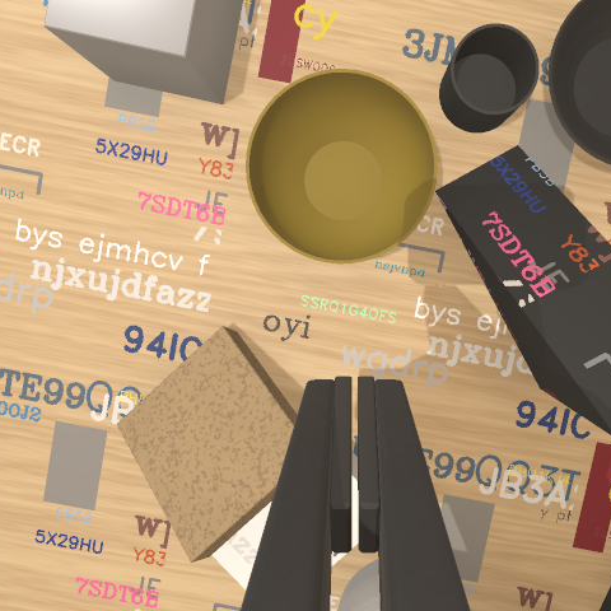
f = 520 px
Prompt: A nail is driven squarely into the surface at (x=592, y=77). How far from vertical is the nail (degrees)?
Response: ~0 deg

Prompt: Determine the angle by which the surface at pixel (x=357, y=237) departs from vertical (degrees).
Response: ~45 deg

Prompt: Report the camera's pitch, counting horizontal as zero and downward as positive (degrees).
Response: ~83 deg

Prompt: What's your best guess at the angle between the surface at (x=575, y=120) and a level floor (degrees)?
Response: ~39 deg

